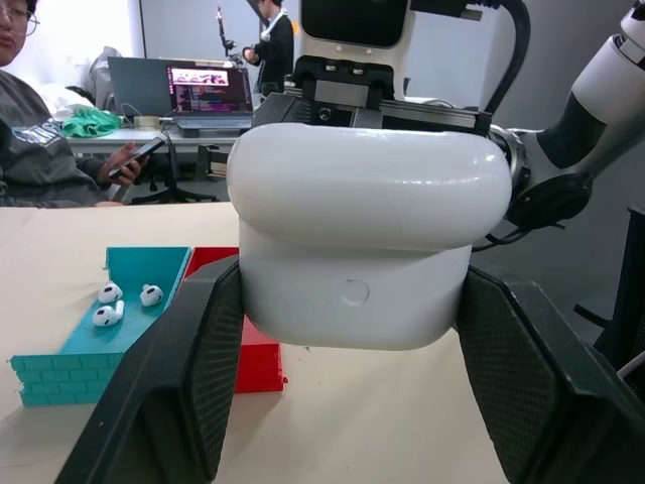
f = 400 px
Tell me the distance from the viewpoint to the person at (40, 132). roughly 87.0 centimetres
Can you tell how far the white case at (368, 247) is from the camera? roughly 7.8 centimetres
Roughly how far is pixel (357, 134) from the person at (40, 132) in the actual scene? roughly 103.4 centimetres
